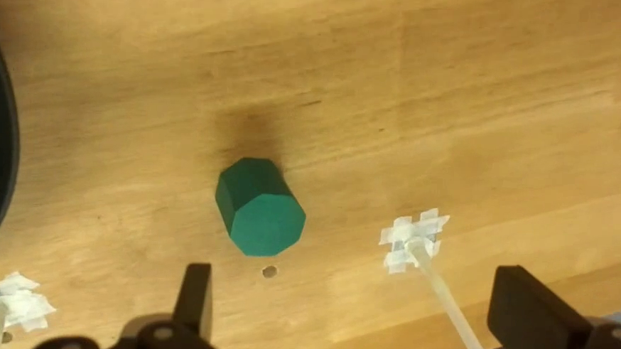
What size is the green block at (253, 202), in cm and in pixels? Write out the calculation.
Actual size ≈ 5.1 cm
Endpoints: (231, 166), (283, 250)
Size in pixels = √((283 - 231)² + (250 - 166)²) = 99 px
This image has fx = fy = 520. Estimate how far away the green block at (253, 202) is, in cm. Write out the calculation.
Distance = focal length × actual size / size in pixels = 520 × 5.1 / 99 = 26.8 cm
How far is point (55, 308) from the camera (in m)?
0.300
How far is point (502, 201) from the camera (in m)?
0.350
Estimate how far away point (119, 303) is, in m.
0.310
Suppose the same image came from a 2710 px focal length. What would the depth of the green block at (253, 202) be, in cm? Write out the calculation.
Distance = focal length × actual size / size in pixels = 2710 × 5.1 / 99 = 139.6 cm
